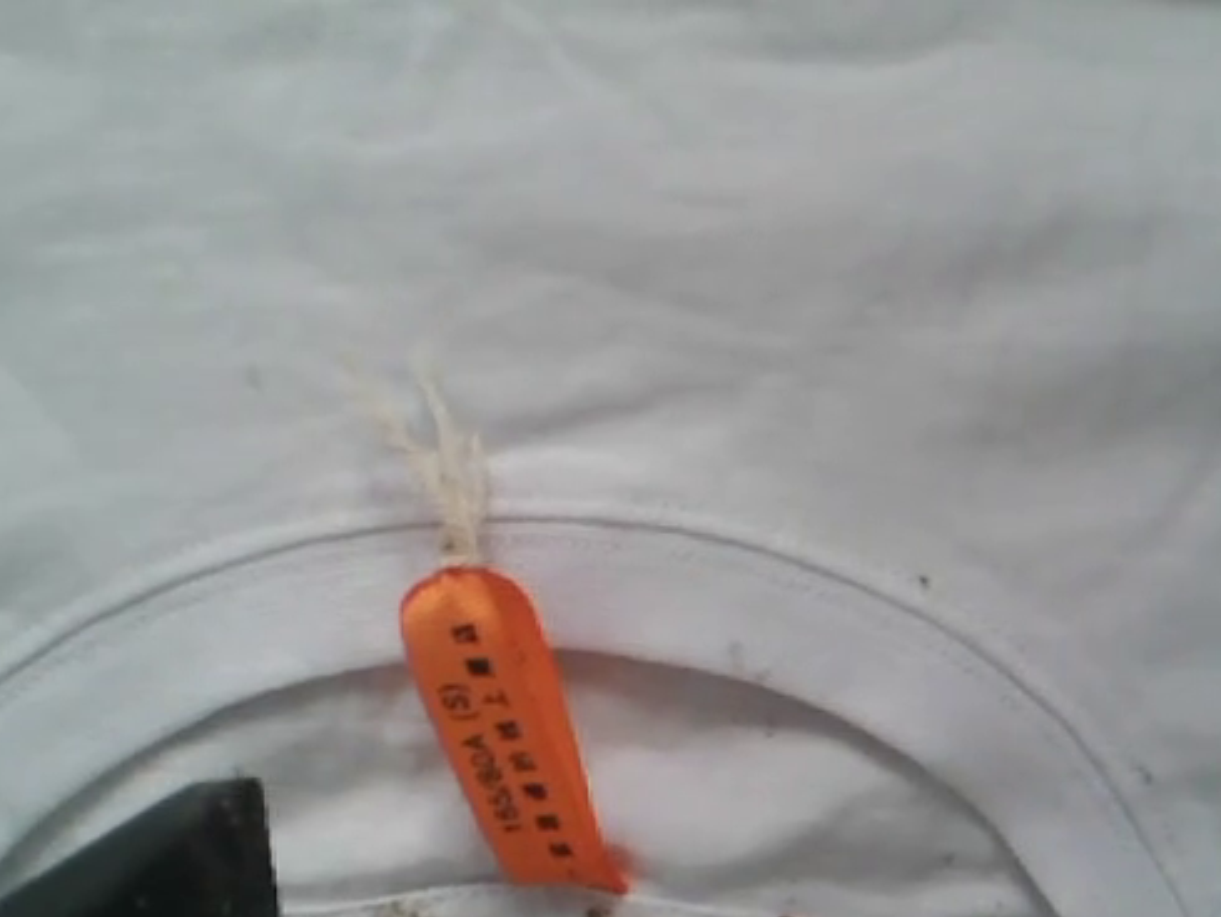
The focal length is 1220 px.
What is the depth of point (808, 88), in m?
0.16
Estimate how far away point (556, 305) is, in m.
0.16
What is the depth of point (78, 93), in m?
0.15
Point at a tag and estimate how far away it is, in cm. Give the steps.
Location: (484, 666)
Edge pixels: (451, 764), (569, 717)
Apparent size = sqrt((569 - 451)^2 + (764 - 717)^2) = 127 px
Physical size ≈ 1.6 cm
Depth = focal length * physical size / apparent size = 1220 * 1.6 / 127 = 15.4 cm
